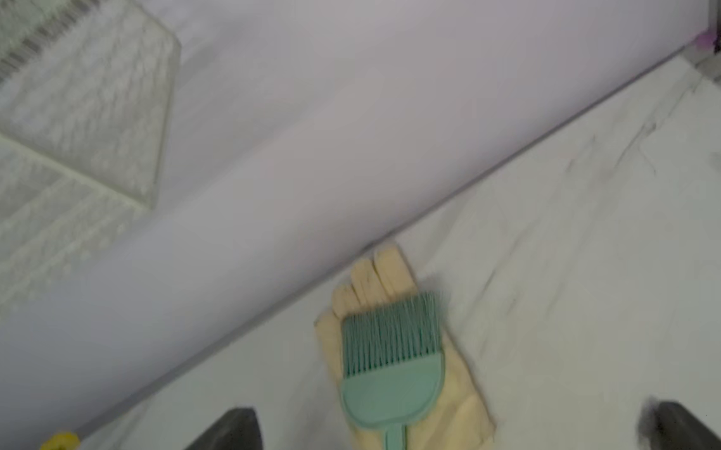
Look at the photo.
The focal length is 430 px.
point column 291, row 7 distance from lens (centimetres): 35
camera range to point column 459, row 271 (centimetres): 47
depth reading for point column 361, row 143 (centimetres): 46
point column 362, row 420/point column 517, row 42 closer to camera: point column 517, row 42
point column 548, row 282 depth from viewpoint (centimetres): 41
point column 73, row 400 camera range (centimetres): 73
